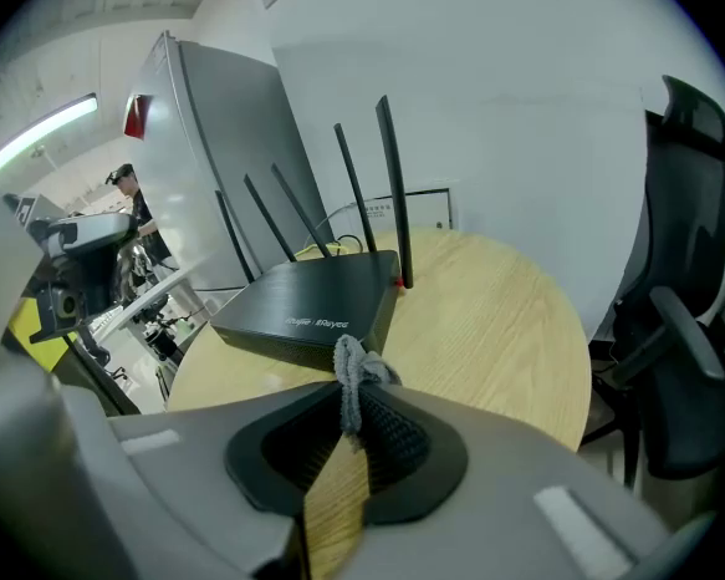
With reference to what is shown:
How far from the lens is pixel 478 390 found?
0.369ft

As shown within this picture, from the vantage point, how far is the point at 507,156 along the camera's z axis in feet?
0.889

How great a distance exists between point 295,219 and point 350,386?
0.684 metres

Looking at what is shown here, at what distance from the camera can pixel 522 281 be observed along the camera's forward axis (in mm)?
186

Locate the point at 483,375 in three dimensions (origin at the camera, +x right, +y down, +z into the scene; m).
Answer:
(0.091, 0.064, 0.120)

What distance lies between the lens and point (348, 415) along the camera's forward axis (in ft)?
0.316

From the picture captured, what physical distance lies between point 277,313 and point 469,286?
0.729ft

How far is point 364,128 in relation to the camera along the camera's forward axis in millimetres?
377

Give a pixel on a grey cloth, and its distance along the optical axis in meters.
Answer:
(353, 367), 0.105 meters

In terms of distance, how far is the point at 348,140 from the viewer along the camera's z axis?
41.3cm

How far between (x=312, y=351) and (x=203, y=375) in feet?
0.613

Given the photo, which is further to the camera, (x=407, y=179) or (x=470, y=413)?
(x=407, y=179)

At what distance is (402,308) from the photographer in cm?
21.2

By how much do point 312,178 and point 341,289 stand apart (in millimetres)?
766

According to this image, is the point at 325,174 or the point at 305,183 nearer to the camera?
the point at 325,174

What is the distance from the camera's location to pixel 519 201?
0.307 metres

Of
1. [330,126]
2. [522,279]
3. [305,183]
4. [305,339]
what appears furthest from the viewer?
[305,183]

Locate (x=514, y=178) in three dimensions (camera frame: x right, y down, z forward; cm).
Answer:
(30.9, -22.6, 28.9)
